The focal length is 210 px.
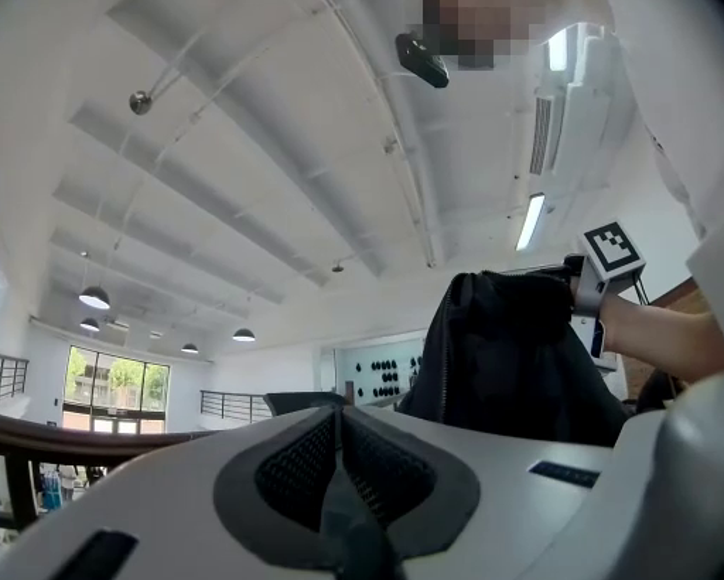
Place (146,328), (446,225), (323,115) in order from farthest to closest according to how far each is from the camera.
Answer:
(146,328) → (446,225) → (323,115)

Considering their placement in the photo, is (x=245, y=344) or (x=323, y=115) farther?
(x=245, y=344)

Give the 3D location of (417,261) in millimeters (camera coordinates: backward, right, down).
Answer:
(-4482, 1176, -613)

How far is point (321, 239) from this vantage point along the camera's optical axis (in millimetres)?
3871

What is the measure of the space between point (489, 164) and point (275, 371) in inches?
244.85

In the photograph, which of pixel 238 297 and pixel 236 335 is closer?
pixel 236 335

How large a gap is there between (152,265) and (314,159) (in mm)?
4126

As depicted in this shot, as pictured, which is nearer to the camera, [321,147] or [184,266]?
[321,147]

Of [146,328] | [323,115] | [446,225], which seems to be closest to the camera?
[323,115]

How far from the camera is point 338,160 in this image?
7.936 ft

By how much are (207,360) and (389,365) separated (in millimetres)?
6124

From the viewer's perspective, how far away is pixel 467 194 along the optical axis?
2.890 m

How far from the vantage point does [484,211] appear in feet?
10.463

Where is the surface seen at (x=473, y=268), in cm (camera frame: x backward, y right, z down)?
(-422.1, 227.9, -46.3)

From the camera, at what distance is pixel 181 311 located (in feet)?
16.172

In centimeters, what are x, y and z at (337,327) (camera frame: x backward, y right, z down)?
(-501.0, -58.3, 89.6)

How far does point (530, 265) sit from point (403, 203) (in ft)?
9.865

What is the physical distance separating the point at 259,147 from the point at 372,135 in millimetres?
1242

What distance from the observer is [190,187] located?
91.97 inches

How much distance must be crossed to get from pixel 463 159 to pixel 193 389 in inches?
368.29

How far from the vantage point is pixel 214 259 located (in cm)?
386.0

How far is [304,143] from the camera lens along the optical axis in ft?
7.090

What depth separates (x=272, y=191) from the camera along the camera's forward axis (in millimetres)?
2760
